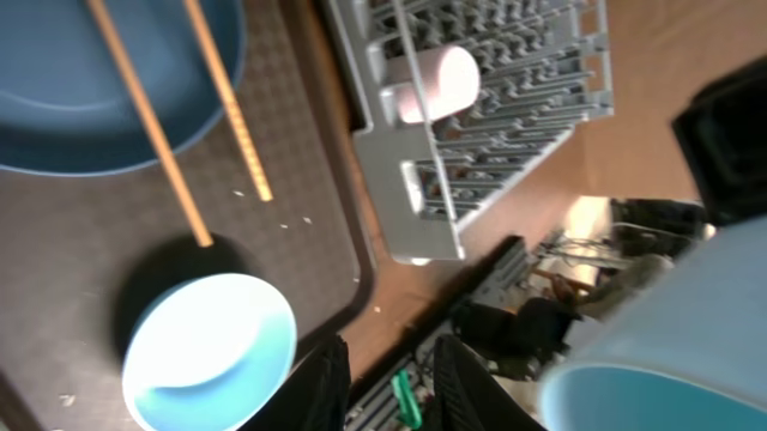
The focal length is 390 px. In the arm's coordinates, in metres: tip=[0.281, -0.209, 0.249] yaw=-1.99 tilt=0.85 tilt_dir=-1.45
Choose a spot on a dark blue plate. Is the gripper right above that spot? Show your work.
Dark blue plate: pixel (73, 133)
Spot straight below the gripper: (135, 244)
Gap right in the picture ≈ -0.034 m
Gap up in the picture ≈ 0.074 m
Picture right, in the arm's axes = (cos(yaw), sin(yaw)) = (cos(-1.99), sin(-1.99)) = (-0.407, -0.913)
Picture up, in the arm's axes = (-sin(yaw), cos(yaw)) = (0.913, -0.407)
Move = gap right × picture right + gap up × picture up = -0.034 × (-0.407, -0.913) + 0.074 × (0.913, -0.407) = (0.081, 0.001) m
Target = tip + move = (0.281, -0.209) + (0.081, 0.001) = (0.362, -0.208) m
Length of the move = √(0.081² + 0.001²) = 0.081 m
Lined up (within 0.02 m)? 0.081 ≥ 0.02, so no
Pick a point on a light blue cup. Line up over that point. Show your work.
Light blue cup: pixel (211, 348)
Spot straight below the gripper: (135, 244)
Gap right in the picture ≈ 0.051 m
Gap up in the picture ≈ -0.089 m
Picture right, in the arm's axes = (cos(yaw), sin(yaw)) = (cos(-1.99), sin(-1.99)) = (-0.407, -0.913)
Picture up, in the arm's axes = (-sin(yaw), cos(yaw)) = (0.913, -0.407)
Move = gap right × picture right + gap up × picture up = 0.051 × (-0.407, -0.913) + (-0.089) × (0.913, -0.407) = (-0.102, -0.010) m
Target = tip + move = (0.281, -0.209) + (-0.102, -0.010) = (0.179, -0.219) m
Length of the move = √((-0.102)² + (-0.010)²) = 0.102 m
Lined up to begin with (within 0.02 m)? 0.102 ≥ 0.02, so no
